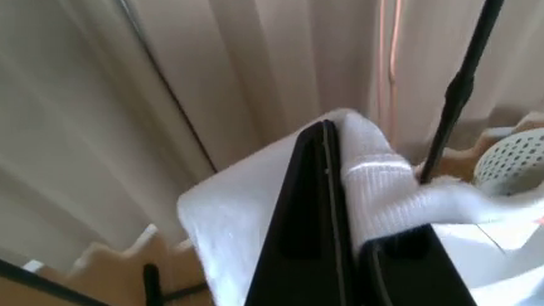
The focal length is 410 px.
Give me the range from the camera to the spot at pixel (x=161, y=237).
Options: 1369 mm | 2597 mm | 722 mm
1369 mm

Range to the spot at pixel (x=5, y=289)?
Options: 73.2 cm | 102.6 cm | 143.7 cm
143.7 cm

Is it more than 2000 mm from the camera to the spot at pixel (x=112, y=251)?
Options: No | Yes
No

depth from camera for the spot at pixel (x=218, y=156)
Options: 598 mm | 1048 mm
1048 mm

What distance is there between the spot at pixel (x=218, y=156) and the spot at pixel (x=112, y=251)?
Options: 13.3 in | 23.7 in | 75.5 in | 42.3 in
23.7 in

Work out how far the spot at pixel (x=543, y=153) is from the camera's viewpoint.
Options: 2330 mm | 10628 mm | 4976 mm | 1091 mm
1091 mm

